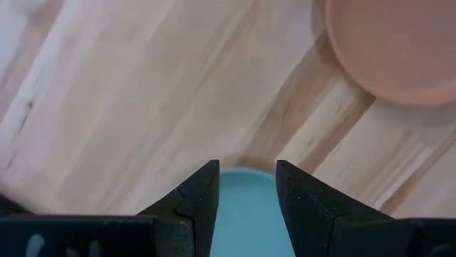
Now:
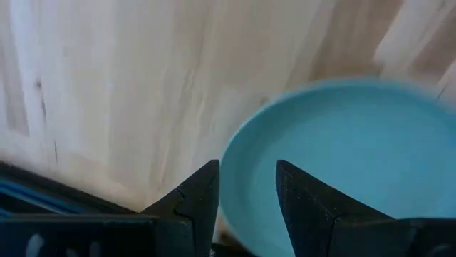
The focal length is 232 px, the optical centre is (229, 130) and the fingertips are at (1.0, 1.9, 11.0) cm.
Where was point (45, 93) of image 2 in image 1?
[32, 112]
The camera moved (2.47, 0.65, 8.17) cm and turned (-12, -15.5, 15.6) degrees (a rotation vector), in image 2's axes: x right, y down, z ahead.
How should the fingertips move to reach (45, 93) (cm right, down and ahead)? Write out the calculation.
Match in image 1: (32, 112)
Lens distortion: small
With the camera's turn undone = (32, 112) rotated by (12, 15.5, -15.6) degrees = (115, 108)
Shift in x = 115 - 45 = 70 px
Pixels from centre = 115 - 229 = -114 px
Depth = (focal length * move right - pixels from centre * move ahead) / shift = (232 * 2.47 - (-114) * 8.17) / 70 = (573.04 - (-931.38)) / 70 = 1504.42 / 70 = 21.5 cm
Right of the camera ~ -17.4 cm
Down from the camera ~ -3.5 cm
From the fingertips = (right, down, depth) - fingertips = (-17.4, -3.5, 21.5) - (1.0, 1.9, 11.0) = (-18.4, -5.4, 10.5) cm
Would closing now pinch that exact spot? no
